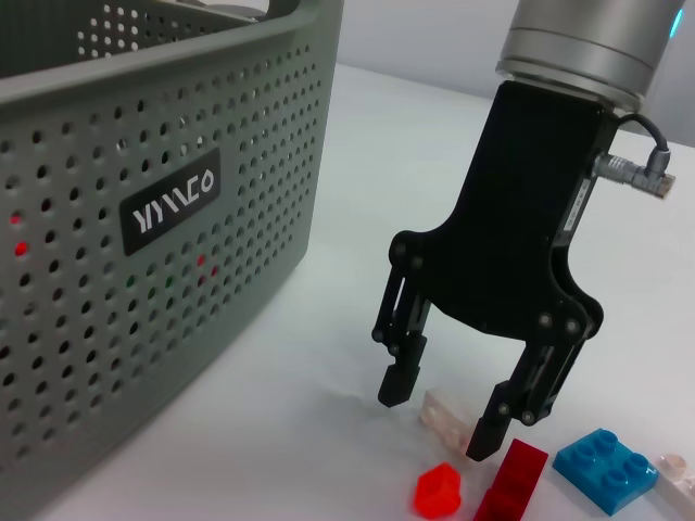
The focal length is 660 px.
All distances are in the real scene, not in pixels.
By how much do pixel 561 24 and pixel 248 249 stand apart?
0.166 m

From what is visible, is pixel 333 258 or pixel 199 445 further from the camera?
pixel 333 258

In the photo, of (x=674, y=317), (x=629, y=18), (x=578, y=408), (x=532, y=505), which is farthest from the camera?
(x=674, y=317)

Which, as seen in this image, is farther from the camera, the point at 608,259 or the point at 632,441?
the point at 608,259

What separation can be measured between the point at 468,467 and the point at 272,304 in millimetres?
143

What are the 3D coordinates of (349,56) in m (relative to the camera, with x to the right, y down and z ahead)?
(0.011, -0.268, 0.855)

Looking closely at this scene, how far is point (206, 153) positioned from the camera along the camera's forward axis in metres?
0.251

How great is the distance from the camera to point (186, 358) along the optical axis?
286mm

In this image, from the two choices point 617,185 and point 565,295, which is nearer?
point 565,295

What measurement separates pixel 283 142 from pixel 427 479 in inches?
6.47

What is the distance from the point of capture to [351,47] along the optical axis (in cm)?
84.7

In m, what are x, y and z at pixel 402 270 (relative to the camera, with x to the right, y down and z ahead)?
(0.024, 0.002, 0.260)

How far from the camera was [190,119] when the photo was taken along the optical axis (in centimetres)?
23.3

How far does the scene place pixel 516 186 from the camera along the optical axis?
0.223 m

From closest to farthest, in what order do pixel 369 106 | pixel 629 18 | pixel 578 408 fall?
1. pixel 629 18
2. pixel 578 408
3. pixel 369 106

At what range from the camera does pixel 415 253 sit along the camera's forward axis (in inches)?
9.93

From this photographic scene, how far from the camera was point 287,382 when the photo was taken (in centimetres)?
31.9

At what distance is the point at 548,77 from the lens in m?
0.208

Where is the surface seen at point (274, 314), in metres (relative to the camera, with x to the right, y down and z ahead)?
(-0.037, 0.027, 0.366)

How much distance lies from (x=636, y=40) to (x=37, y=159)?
175 mm

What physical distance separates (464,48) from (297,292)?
52.3 cm

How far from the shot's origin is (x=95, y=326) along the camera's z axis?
0.734 feet

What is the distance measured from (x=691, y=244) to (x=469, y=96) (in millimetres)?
367
